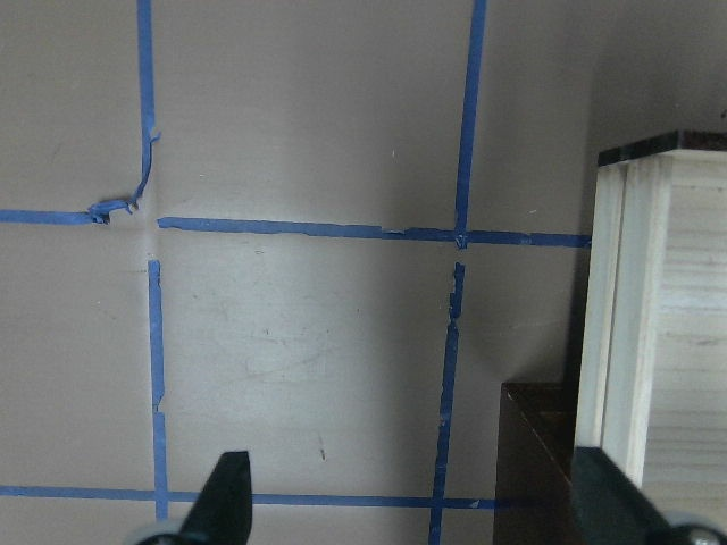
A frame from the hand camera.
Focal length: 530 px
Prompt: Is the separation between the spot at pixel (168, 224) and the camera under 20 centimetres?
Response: No

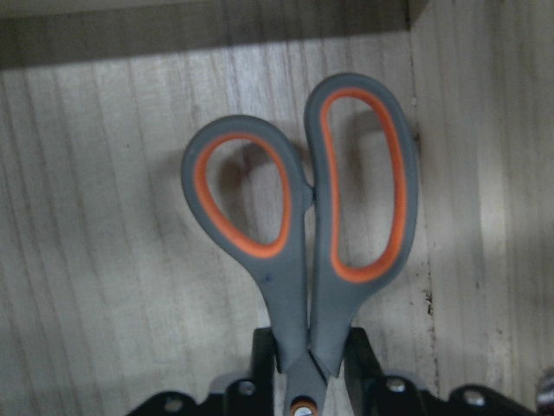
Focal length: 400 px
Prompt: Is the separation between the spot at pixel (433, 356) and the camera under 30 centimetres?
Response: Yes

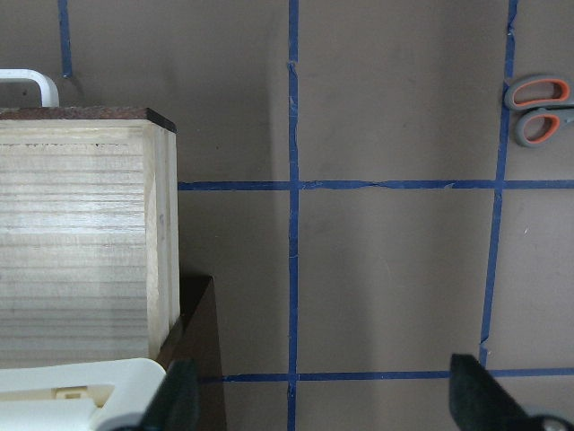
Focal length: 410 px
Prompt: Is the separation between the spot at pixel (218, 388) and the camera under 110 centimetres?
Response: Yes

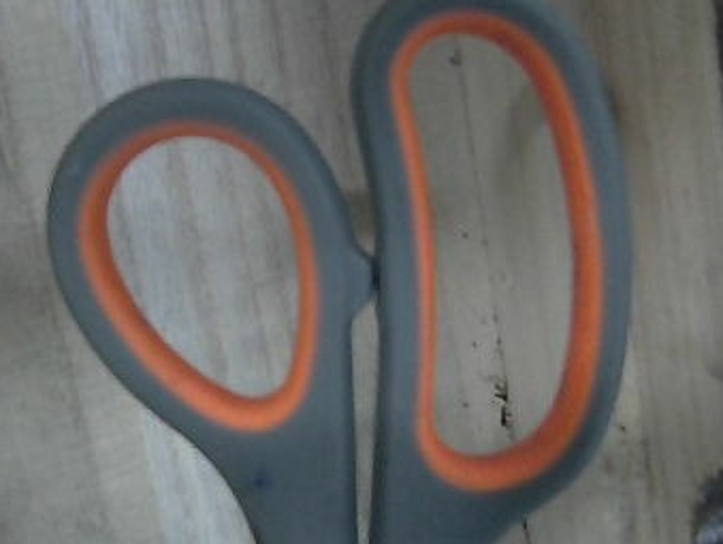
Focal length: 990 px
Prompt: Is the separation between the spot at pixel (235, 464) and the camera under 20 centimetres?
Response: Yes

